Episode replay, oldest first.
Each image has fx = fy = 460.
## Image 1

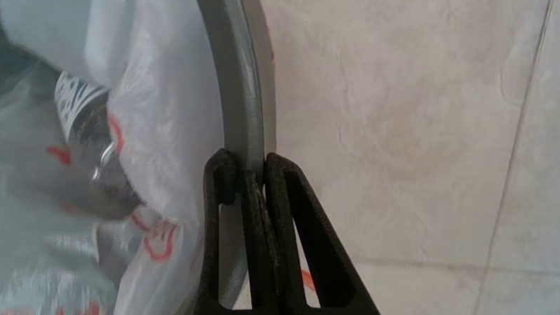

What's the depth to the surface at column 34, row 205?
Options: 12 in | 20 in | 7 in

7 in

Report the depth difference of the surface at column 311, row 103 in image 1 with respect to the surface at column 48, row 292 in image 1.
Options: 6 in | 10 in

10 in

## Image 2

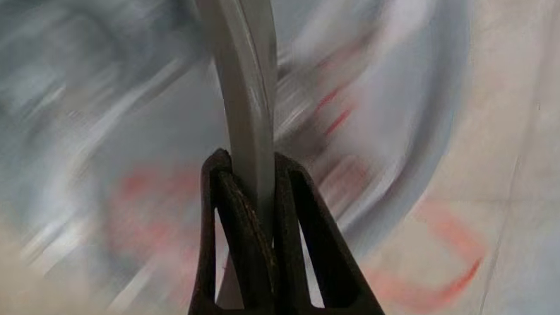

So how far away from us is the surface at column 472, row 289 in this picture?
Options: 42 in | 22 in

22 in

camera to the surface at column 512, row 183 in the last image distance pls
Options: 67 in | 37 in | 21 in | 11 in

21 in

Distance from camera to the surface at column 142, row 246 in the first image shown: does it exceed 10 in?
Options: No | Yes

No

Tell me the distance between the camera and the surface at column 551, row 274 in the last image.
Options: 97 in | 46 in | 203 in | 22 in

22 in

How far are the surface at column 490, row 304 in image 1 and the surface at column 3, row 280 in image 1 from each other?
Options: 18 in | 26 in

18 in

